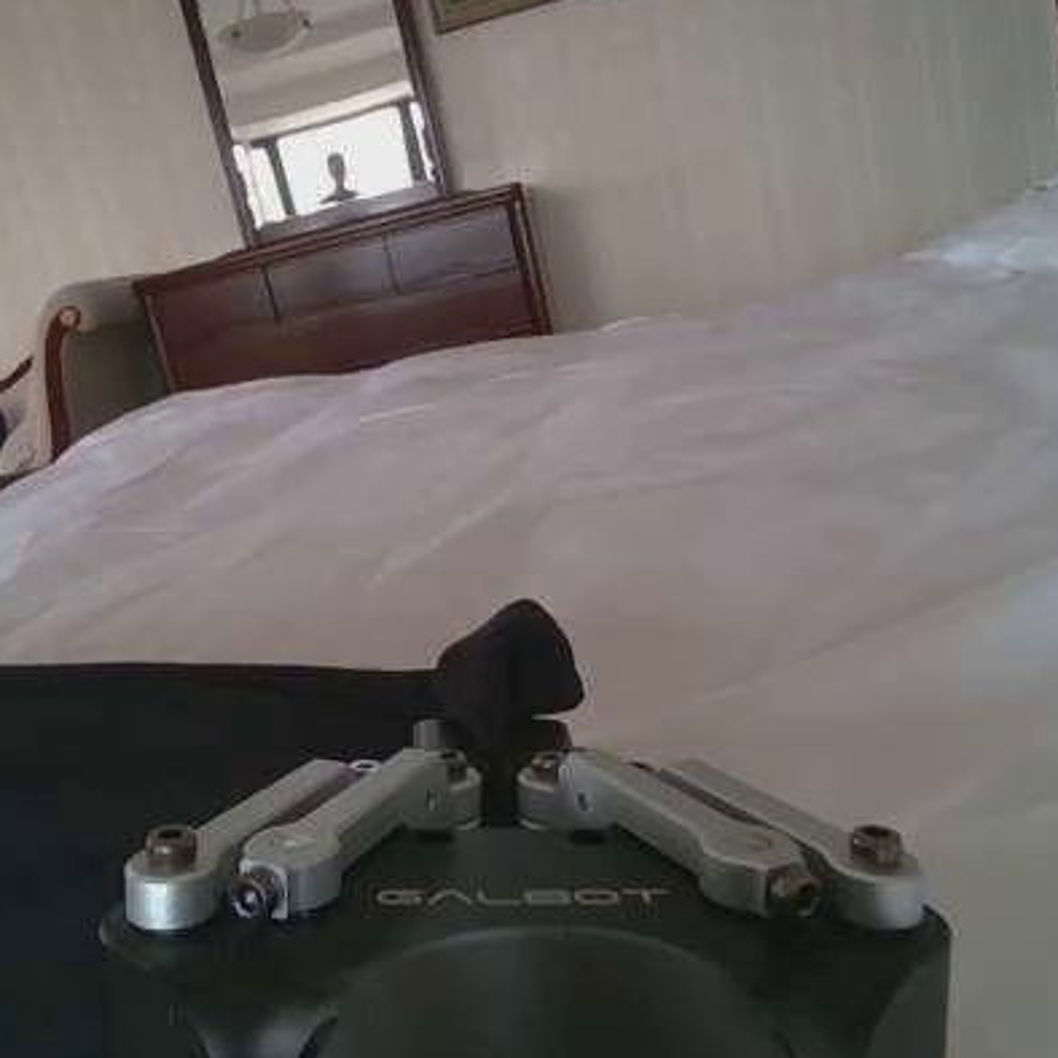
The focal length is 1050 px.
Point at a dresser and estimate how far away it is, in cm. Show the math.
Location: (430, 275)
Edge pixels: (155, 331), (534, 258)
Size in pixels = √((534 - 155)² + (331 - 258)²) = 386 px
Real size ≈ 112.7 cm
Depth = focal length × real size / size in pixels = 1050 × 112.7 / 386 = 306.6 cm
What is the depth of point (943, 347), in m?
0.716
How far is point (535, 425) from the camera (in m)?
0.757
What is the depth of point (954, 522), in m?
0.427
